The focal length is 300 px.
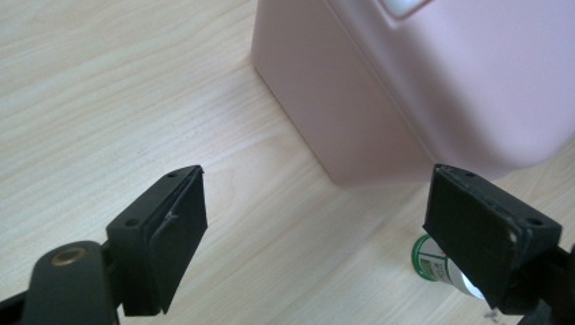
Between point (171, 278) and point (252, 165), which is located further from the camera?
point (252, 165)

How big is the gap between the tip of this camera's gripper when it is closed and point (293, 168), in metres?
0.125

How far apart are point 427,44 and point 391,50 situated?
13 mm

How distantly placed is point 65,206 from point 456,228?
22.8 centimetres

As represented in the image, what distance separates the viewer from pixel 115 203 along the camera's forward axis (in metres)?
0.204

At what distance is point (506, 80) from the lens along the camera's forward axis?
4.09 inches

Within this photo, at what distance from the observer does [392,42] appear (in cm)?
10.7

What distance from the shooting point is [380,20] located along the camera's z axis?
10.6 centimetres

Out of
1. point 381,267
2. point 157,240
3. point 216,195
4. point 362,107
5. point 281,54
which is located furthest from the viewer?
point 381,267

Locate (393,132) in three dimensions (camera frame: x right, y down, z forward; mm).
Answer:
(49, -14, 137)

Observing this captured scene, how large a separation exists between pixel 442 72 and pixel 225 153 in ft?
0.536

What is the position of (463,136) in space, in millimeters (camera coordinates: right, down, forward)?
(65, -10, 108)

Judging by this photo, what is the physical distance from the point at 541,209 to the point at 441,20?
294 millimetres

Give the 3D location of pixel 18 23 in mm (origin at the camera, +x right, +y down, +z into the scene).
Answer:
(-189, -98, 206)

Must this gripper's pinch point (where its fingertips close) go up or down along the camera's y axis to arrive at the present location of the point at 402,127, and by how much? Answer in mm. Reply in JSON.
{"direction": "up", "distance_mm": 23}

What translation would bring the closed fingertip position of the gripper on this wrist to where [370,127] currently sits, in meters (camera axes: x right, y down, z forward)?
(0.033, -0.025, 0.038)

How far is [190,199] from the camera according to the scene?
8.8 centimetres

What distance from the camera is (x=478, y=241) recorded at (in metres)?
0.074

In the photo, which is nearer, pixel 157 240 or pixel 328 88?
pixel 157 240

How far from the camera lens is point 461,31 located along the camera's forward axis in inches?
3.99

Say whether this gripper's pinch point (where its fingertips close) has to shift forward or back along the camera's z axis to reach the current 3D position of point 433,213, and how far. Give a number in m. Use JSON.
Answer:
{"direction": "back", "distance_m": 0.022}

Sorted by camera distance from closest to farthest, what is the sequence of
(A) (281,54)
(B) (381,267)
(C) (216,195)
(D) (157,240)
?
(D) (157,240), (A) (281,54), (C) (216,195), (B) (381,267)

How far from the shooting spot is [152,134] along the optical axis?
21.6cm

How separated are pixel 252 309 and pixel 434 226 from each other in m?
0.169

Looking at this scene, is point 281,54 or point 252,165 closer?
point 281,54

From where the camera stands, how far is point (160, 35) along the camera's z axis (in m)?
0.229

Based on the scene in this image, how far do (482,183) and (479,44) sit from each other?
0.054 m
